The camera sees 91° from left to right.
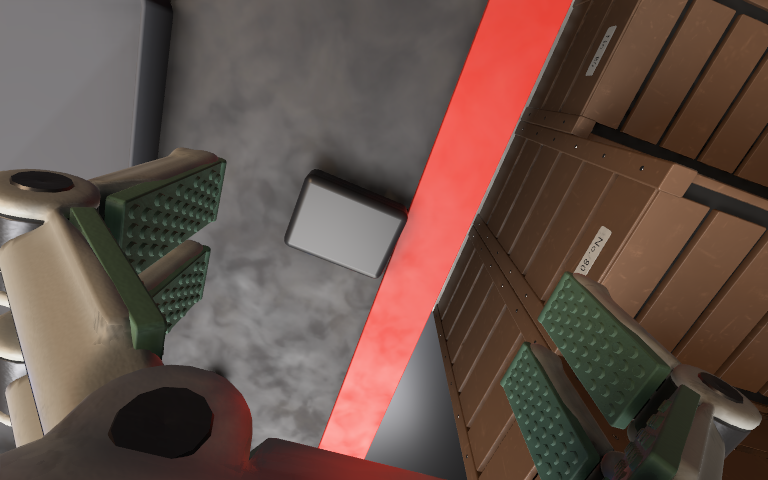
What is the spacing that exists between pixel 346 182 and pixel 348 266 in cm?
6.3

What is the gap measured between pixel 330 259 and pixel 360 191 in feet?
0.18

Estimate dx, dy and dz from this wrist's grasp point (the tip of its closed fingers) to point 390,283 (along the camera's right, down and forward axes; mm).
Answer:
(7, 22, 188)

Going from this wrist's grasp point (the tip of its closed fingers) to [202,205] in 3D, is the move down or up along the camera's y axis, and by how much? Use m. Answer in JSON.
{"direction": "up", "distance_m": 0.024}

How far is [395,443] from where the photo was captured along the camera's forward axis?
1.40 metres

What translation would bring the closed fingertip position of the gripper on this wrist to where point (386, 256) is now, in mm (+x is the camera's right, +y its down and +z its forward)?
(3, -2, 157)

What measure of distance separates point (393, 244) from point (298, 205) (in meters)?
0.07

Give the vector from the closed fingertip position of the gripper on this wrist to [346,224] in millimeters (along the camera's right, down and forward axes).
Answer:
(-26, -26, 146)

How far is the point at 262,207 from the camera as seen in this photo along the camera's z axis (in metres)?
0.30

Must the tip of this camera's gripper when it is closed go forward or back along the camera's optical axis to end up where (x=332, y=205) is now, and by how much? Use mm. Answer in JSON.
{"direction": "forward", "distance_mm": 141}

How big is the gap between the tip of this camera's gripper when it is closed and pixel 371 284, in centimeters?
19.9

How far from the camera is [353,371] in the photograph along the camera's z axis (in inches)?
13.83

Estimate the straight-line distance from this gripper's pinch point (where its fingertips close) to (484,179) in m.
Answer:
0.18

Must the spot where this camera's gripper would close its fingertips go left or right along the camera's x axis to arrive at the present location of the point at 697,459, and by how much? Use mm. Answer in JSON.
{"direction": "right", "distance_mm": 49}

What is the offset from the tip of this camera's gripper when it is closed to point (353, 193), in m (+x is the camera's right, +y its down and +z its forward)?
(-0.020, -0.048, 0.140)

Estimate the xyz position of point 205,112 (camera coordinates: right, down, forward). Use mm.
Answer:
(-128, -92, 272)

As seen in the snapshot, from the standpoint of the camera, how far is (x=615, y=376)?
0.306ft

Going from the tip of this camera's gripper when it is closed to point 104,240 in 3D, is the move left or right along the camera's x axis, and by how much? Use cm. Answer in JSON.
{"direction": "left", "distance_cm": 4.2}

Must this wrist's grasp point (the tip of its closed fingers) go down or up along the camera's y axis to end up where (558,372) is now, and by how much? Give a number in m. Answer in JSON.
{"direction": "down", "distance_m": 0.028}

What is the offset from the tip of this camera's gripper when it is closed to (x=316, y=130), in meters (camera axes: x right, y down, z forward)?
(-0.048, -0.095, 0.148)
